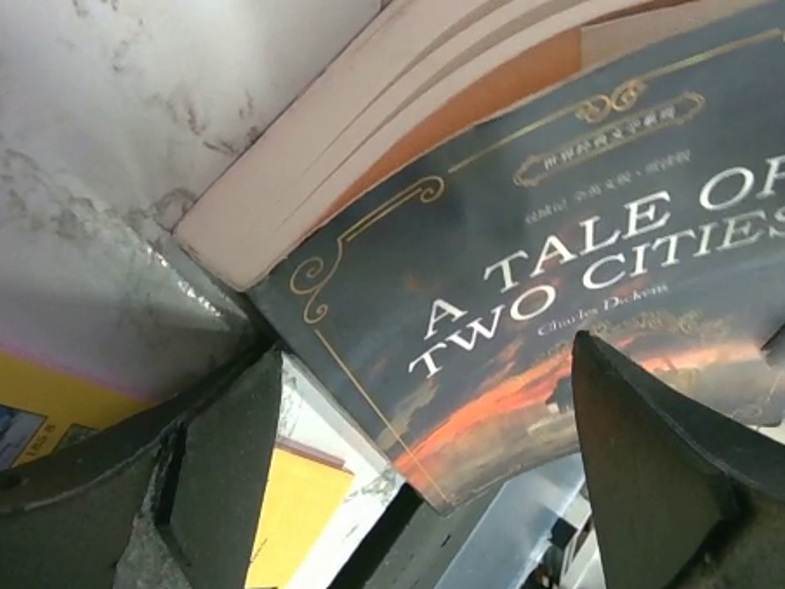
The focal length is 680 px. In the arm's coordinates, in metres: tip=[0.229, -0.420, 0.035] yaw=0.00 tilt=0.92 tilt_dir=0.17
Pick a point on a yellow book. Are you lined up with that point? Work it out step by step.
Yellow book: at (306, 487)
Going straight down, the gripper lands at: (334, 296)
Offset right in the image ≈ -0.020 m
Offset up in the image ≈ -0.061 m
Image right, in the arm's axes = (cos(yaw), sin(yaw)) = (cos(0.00), sin(0.00)) = (1.000, 0.000)
Image up, in the arm's axes = (-sin(yaw), cos(yaw)) = (0.000, 1.000)
Move = offset right × image right + offset up × image up = -0.020 × (1.000, 0.000) + (-0.061) × (0.000, 1.000) = (-0.020, -0.061) m
Goal = tip + move = (0.229, -0.420) + (-0.020, -0.061) = (0.209, -0.481) m
Length of the move = √((-0.020)² + (-0.061)²) = 0.064 m
Lined up (within 0.02 m)? 0.064 ≥ 0.02, so no
